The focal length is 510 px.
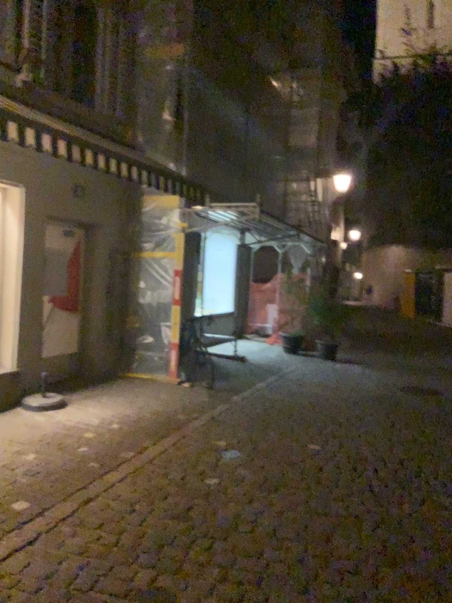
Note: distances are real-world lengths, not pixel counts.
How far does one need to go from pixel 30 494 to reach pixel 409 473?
292 centimetres

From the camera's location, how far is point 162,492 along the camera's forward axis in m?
3.66

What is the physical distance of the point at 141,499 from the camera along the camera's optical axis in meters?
3.55

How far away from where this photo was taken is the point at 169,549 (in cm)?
294

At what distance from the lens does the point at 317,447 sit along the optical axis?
472 cm

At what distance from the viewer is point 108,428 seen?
16.3ft

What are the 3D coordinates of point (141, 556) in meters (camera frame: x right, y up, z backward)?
(-0.47, -1.48, -2.87)

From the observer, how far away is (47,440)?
179 inches

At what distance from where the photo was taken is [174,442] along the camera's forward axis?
4699 mm

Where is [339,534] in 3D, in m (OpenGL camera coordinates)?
(0.71, -1.49, -3.15)

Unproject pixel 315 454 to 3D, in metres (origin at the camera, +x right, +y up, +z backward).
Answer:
(0.81, -1.43, -4.55)

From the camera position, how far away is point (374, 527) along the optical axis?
3.26m

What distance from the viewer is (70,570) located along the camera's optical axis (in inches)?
107

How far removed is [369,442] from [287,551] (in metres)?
2.14
